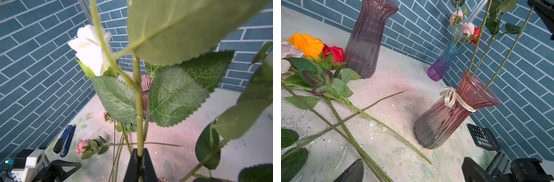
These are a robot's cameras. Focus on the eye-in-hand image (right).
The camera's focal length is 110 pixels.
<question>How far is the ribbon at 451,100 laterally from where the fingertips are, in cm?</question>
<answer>8.9 right</answer>
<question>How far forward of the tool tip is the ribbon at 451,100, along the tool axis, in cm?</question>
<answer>15.5</answer>
